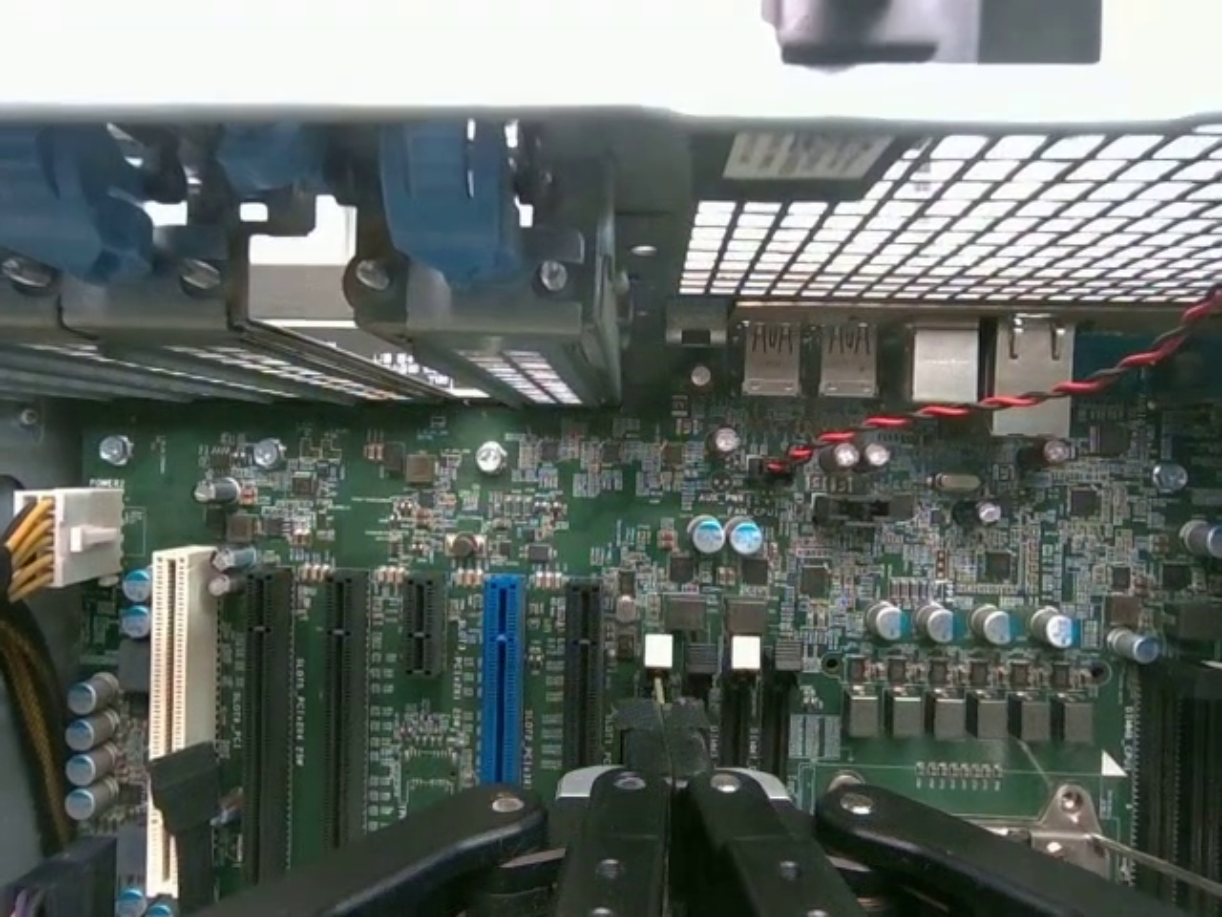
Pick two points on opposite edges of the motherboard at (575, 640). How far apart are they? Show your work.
True size ≈ 27.9 cm
Opposite edges: (85, 651), (1161, 628)
Size in pixels = √((1161 - 85)² + (651 - 628)²) = 1076 px
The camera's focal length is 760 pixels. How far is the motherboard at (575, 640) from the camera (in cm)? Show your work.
Distance = focal length × true size / size in pixels = 760 × 27.9 / 1076 = 19.7 cm
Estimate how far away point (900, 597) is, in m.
0.189
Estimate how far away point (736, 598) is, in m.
0.188
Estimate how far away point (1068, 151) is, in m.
0.082
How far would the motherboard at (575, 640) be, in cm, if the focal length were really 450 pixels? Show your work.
Distance = focal length × true size / size in pixels = 450 × 27.9 / 1076 = 11.7 cm
